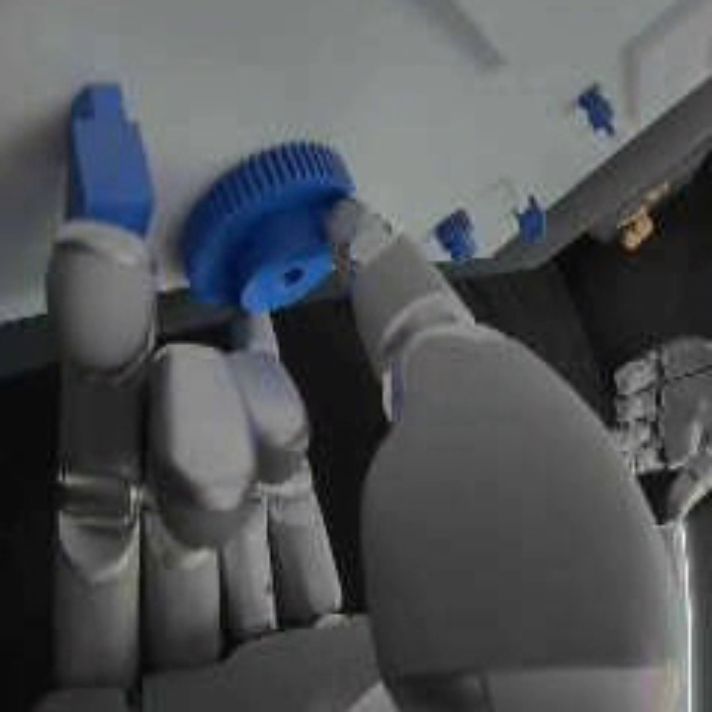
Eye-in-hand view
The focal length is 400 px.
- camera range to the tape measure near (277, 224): not in the image
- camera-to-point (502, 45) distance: 10.2cm
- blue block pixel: (102, 152)
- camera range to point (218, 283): 12.3cm
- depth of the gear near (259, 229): 11.3cm
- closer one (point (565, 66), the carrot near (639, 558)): not in the image
